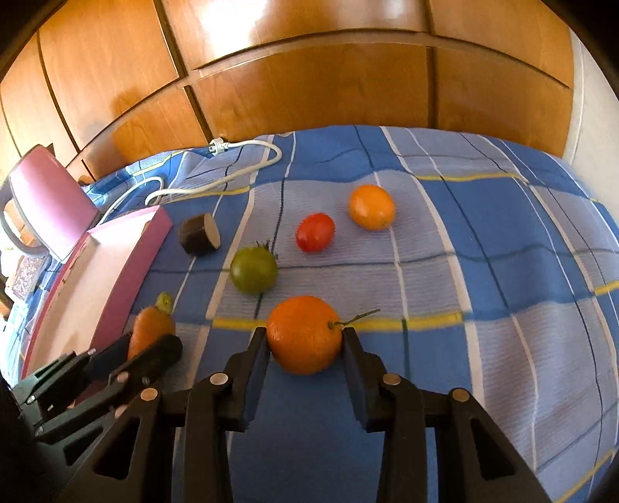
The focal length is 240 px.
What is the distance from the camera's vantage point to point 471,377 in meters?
0.096

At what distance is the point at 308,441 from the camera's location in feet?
0.320

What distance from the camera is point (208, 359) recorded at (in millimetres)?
138

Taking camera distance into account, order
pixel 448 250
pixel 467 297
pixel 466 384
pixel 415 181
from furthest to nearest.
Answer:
pixel 415 181, pixel 448 250, pixel 467 297, pixel 466 384

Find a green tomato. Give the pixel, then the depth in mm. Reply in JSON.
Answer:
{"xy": [253, 269], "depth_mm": 148}

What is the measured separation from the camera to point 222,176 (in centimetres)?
26.8

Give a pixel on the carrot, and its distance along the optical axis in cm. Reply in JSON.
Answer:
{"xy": [149, 329], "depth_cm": 12.2}

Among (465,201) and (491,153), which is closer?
(465,201)

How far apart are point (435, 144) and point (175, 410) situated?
35.6 cm

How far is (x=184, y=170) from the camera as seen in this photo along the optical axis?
326 millimetres

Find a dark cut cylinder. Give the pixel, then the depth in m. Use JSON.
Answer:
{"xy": [199, 234], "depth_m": 0.182}

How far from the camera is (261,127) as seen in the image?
344 mm

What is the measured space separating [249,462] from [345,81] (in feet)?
1.420

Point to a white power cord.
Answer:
[217,182]

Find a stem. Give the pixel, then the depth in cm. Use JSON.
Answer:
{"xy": [333, 325], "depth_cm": 10.4}

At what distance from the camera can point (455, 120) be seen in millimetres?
281

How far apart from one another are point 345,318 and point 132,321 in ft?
0.596

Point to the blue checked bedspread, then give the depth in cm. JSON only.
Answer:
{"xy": [484, 271], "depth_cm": 13.4}

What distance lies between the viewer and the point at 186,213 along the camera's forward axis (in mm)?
248

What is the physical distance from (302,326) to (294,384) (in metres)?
0.044

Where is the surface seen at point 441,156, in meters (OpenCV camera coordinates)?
(0.166, -0.137, 0.228)

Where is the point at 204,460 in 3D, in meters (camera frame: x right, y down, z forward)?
(-0.025, 0.048, 0.042)

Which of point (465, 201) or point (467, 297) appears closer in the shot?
point (467, 297)
